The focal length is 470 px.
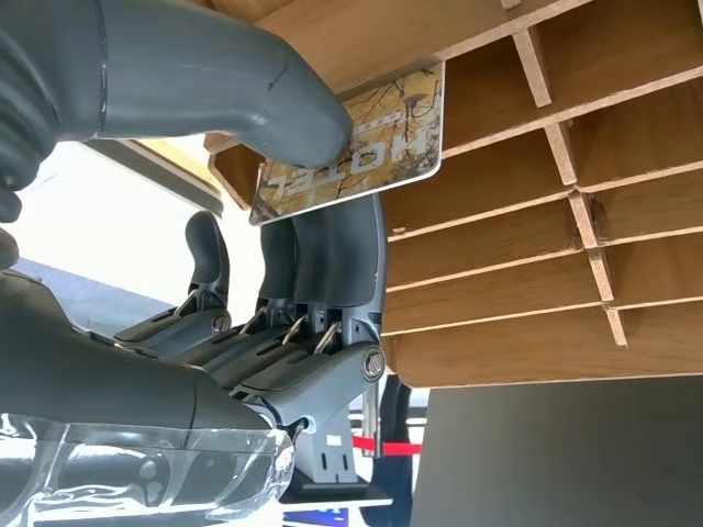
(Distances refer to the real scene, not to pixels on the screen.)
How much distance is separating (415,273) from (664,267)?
0.081 m

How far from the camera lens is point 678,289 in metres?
0.149

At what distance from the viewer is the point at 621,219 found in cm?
14.2

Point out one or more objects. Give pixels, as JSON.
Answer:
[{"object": "printed hotel key card", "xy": [389, 135]}, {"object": "brown wooden slotted rack", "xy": [558, 265]}]

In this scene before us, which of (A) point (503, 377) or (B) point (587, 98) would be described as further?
(A) point (503, 377)

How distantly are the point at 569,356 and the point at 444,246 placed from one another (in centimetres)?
6.7

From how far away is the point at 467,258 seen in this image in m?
0.165

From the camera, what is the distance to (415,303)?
0.197m

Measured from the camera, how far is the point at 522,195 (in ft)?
0.456

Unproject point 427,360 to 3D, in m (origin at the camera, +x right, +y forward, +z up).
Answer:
(0.034, 0.212, -0.044)

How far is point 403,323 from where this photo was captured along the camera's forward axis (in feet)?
0.645

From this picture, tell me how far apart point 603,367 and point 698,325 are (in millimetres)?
34

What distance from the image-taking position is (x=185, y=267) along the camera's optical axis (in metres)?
0.432

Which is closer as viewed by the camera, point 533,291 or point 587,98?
point 587,98

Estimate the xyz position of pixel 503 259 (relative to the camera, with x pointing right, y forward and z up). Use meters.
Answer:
(0.050, 0.158, 0.001)

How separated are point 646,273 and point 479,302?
0.056m

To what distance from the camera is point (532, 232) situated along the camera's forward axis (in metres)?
0.156
